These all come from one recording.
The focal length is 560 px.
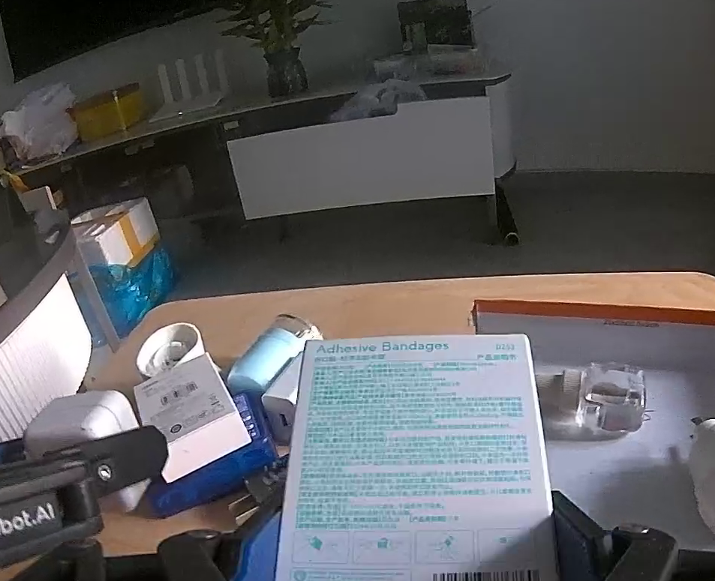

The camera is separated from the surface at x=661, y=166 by 1.51m.
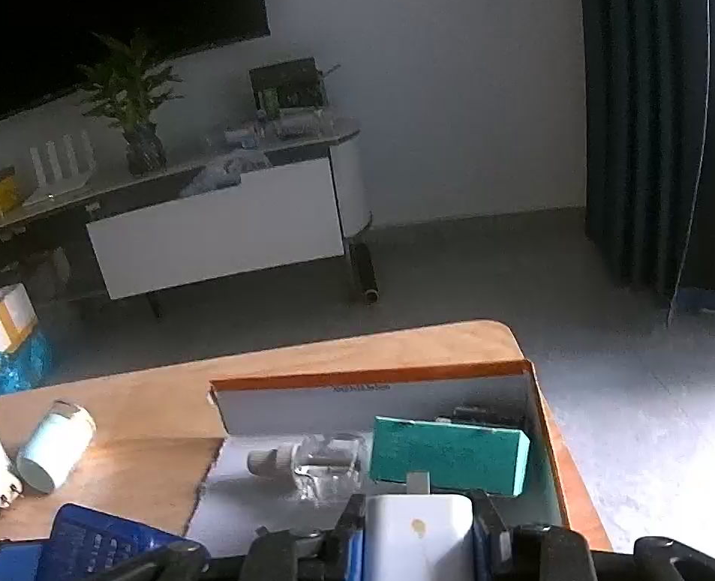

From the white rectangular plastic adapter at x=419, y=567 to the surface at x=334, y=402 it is 0.27m.
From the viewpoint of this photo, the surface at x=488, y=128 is 1.55m away.
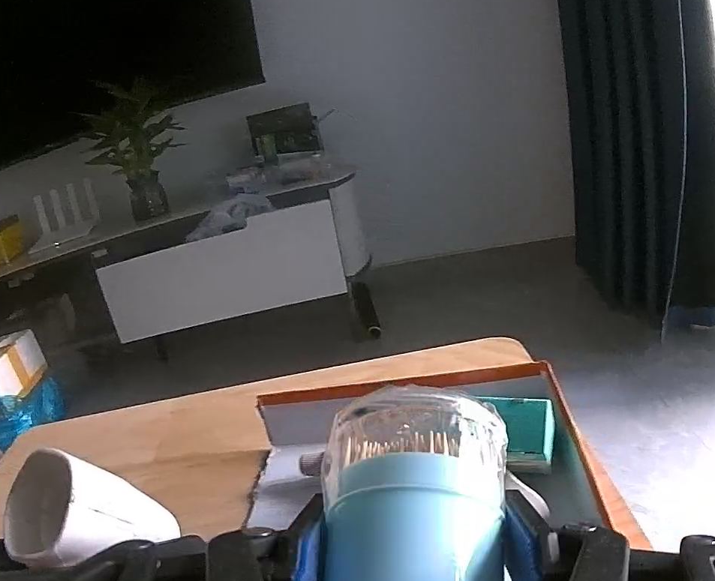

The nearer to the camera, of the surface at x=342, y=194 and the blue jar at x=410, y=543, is the blue jar at x=410, y=543.
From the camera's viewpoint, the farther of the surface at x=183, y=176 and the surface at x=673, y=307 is the surface at x=183, y=176.
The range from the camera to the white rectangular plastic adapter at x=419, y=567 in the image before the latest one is 0.10m.
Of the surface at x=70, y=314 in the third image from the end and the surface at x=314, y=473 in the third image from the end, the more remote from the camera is the surface at x=70, y=314 in the third image from the end.
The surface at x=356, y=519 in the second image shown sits 0.11m from the camera.
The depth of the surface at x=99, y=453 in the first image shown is 0.15m.
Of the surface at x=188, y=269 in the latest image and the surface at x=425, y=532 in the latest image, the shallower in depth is the surface at x=425, y=532 in the latest image.
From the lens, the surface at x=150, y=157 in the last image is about 1.41m away.
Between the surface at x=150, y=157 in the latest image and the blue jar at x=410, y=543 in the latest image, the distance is 1.49m.
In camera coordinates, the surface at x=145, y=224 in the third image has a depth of 1.37m.
